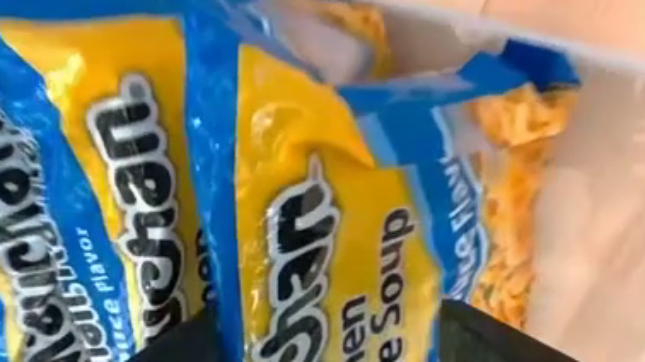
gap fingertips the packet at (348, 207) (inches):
1.1
